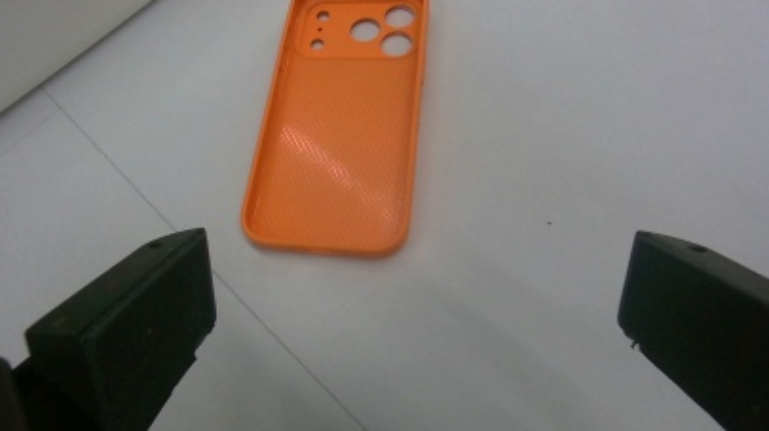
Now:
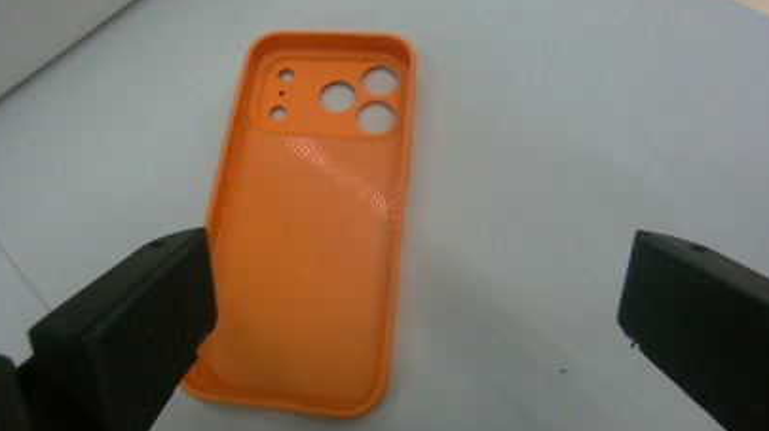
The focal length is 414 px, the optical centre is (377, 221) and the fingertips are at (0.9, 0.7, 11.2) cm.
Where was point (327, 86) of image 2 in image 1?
[356, 23]
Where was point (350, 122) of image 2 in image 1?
[375, 48]
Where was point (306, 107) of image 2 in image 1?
[339, 38]
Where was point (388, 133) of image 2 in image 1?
[406, 55]
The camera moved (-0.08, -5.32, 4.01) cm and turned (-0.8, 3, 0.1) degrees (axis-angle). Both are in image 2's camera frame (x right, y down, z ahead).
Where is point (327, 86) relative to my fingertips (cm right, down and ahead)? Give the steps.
Match in image 1: (356, 23)
Lens distortion: small
Corrected for the turn = (356, 23) rotated by (0.8, -3, -0.1) degrees = (334, 15)
Disparity in y = 15 − 86 = -71 px
Pixels from centre = 15 − 221 = -206 px
Depth = (focal length × move down − pixels from centre × move ahead) ÷ disparity = (414 × (-5.32) − (-206) × 4.01) ÷ (-71) = (-2202.48 − (-826.06)) ÷ (-71) = -1376.42 ÷ (-71) = 19.4 cm
Right of the camera = (x − centre x) × depth ÷ focal length = (327 − 377) × 19.4 ÷ 414 = -2.3 cm
Down from the camera = (y − centre y) × depth ÷ focal length = (86 − 221) × 19.4 ÷ 414 = -6.3 cm
Offset = (right, down, depth) − fingertips = (-2.3, -6.3, 19.4) − (0.9, 0.7, 11.2) = (-3.2, -7.0, 8.2) cm
Is that point where the fingertips would close? no
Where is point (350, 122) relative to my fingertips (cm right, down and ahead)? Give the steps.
Match in image 1: (375, 48)
Lens distortion: small
Corrected for the turn = (375, 48) rotated by (0.8, -3, -0.1) degrees = (353, 41)
Disparity in y = 41 − 122 = -81 px
Pixels from centre = 41 − 221 = -180 px
Depth = (focal length × move down − pixels from centre × move ahead) ÷ disparity = (414 × (-5.32) − (-180) × 4.01) ÷ (-81) = (-2202.48 − (-721.8)) ÷ (-81) = -1480.68 ÷ (-81) = 18.3 cm
Right of the camera = (x − centre x) × depth ÷ focal length = (350 − 377) × 18.3 ÷ 414 = -1.2 cm
Down from the camera = (y − centre y) × depth ÷ focal length = (122 − 221) × 18.3 ÷ 414 = -4.4 cm
Offset = (right, down, depth) − fingertips = (-1.2, -4.4, 18.3) − (0.9, 0.7, 11.2) = (-2.1, -5.1, 7.1) cm
Is that point where the fingertips would close? no
